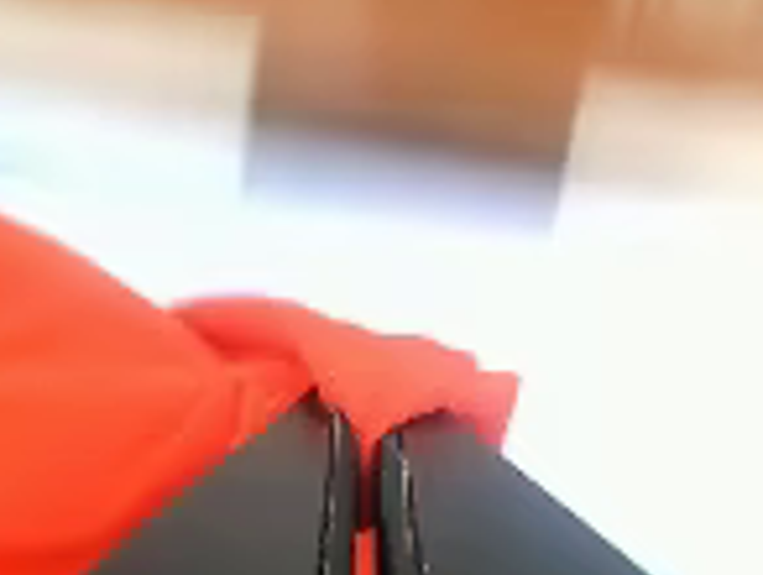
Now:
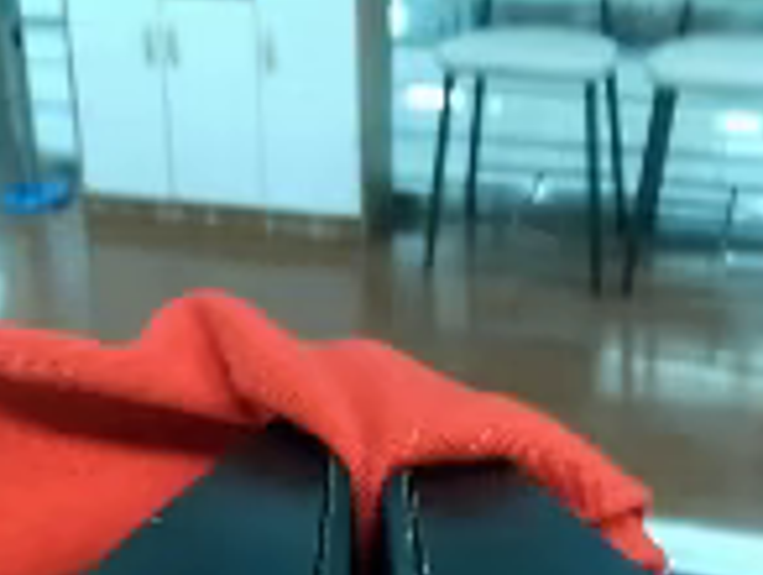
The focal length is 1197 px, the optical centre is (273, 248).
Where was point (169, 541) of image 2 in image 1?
on the gripper
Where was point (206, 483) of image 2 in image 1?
on the gripper
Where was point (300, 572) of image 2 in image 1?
on the gripper
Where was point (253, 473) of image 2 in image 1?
on the gripper
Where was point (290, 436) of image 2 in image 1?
on the gripper
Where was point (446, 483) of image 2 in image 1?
on the gripper
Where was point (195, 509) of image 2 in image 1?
on the gripper
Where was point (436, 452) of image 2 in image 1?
on the gripper
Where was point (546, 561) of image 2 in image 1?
on the gripper
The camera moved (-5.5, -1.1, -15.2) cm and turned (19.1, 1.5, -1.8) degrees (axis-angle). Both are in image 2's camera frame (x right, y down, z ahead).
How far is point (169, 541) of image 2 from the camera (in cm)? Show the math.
Same point in image 1: it moves with the camera, so can't triangulate
Depth by eye ~ 11.7 cm
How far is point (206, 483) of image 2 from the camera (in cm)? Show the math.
Same point in image 1: it moves with the camera, so can't triangulate
Depth by eye ~ 13.1 cm
